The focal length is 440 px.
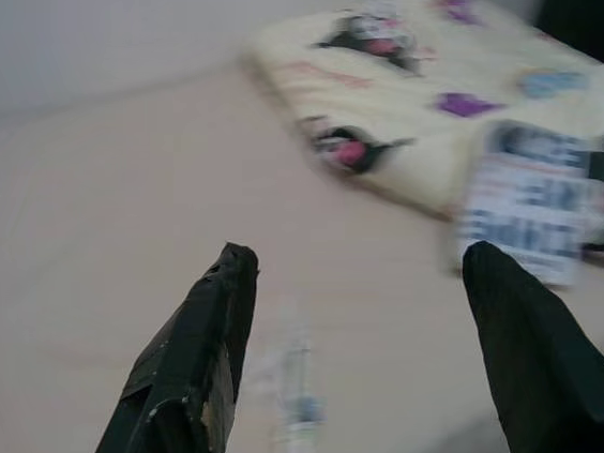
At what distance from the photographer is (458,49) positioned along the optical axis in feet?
2.96

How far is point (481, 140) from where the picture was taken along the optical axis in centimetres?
57.6

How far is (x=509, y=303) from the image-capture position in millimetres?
83

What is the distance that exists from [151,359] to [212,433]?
1.5cm

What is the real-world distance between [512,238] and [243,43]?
0.71 m

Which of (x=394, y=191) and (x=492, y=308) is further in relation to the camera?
(x=394, y=191)

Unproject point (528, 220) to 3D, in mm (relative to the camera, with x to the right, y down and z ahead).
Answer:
(294, -8, 554)

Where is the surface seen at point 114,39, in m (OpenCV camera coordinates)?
(-0.372, -0.371, 0.857)

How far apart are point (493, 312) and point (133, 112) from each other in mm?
888

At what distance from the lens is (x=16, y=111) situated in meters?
0.88

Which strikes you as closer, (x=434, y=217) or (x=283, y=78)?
(x=434, y=217)

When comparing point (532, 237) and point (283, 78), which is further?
point (283, 78)

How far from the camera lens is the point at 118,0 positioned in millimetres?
820

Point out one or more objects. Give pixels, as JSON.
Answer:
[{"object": "small clear wrapper", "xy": [295, 392]}]

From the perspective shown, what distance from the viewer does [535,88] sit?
80.2cm

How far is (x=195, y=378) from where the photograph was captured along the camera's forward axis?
65 millimetres

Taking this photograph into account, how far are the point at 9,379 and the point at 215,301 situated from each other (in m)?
0.53

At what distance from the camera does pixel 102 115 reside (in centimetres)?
85.8
